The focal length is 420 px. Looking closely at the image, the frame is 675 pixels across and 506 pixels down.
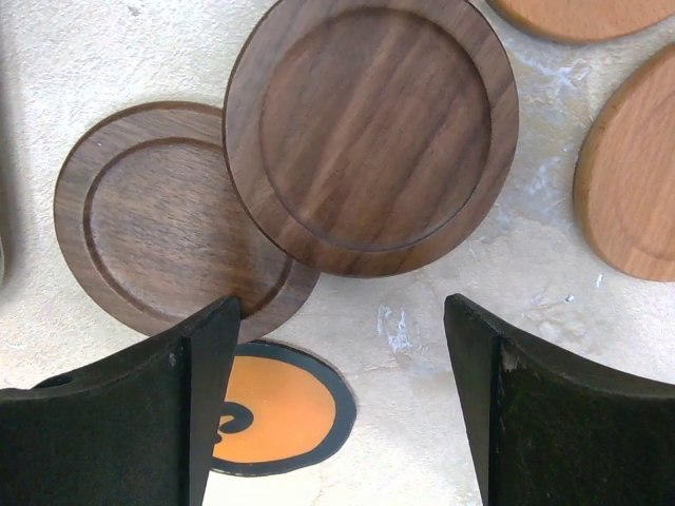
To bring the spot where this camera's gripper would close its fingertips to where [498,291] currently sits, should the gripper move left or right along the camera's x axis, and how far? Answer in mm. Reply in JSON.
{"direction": "right", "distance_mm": 62}

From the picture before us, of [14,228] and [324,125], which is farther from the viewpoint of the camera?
[14,228]

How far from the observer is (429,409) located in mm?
191

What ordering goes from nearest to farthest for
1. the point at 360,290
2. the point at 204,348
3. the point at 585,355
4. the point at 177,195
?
1. the point at 204,348
2. the point at 177,195
3. the point at 360,290
4. the point at 585,355

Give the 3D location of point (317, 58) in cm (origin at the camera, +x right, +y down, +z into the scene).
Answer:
(-0.7, -5.5, 11.2)

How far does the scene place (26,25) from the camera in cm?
11.5

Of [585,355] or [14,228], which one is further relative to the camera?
[585,355]

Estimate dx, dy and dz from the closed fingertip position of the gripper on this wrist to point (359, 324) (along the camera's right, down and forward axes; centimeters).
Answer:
(0.7, 1.1, 1.7)

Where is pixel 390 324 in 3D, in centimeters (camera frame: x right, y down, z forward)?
(1.9, 2.6, 16.8)

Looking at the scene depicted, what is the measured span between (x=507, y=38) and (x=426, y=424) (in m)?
0.162

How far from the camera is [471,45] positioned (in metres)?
0.113

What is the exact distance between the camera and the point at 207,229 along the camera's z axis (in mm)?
143

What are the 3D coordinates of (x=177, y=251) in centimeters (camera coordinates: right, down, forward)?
(-6.0, -0.3, 14.7)

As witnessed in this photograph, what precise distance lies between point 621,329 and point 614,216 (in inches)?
2.40

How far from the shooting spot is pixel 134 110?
0.123 m

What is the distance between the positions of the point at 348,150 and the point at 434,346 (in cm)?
9.4

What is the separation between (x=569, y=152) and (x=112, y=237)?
0.161 meters

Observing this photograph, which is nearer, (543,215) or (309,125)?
(309,125)

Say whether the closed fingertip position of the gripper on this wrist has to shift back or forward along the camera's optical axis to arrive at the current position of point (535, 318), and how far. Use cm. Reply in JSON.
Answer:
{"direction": "forward", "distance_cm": 2.1}

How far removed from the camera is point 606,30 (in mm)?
118

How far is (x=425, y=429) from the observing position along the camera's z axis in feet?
0.646

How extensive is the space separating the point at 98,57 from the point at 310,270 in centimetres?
9.2

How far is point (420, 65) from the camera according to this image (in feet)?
0.377

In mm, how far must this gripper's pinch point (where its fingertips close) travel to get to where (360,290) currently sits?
13

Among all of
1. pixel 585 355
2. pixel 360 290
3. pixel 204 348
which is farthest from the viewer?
pixel 585 355

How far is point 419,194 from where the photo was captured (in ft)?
0.426

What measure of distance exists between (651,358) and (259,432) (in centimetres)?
18.1
